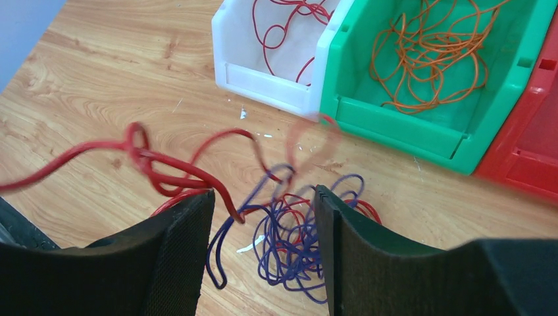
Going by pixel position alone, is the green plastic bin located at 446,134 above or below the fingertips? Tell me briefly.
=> In the image, the green plastic bin located at 446,134 is above the fingertips.
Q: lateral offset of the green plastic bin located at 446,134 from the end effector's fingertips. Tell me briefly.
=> About 4.9 inches right.
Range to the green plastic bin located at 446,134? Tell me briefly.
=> Maybe 7.7 inches.
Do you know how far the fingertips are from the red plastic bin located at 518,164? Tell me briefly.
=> Something like 6.3 inches.
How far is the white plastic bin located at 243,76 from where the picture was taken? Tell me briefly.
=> Around 10.8 inches.
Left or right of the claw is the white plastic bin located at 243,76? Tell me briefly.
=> I'm going with left.
